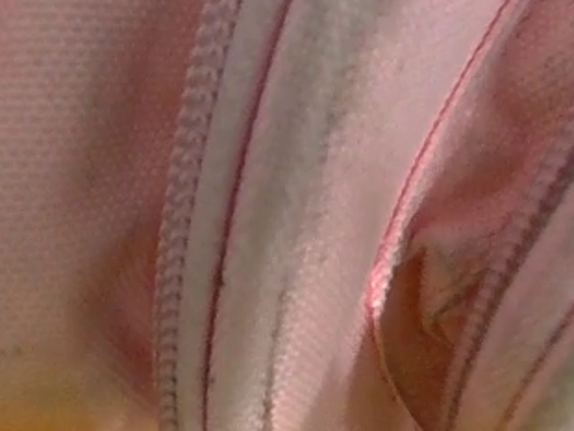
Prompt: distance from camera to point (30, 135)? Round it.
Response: 0.07 m

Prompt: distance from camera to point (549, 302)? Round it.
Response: 0.08 m

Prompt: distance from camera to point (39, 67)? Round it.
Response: 0.07 m

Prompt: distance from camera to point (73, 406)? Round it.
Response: 0.08 m

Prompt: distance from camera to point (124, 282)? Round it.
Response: 0.08 m

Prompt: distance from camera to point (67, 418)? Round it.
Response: 0.08 m

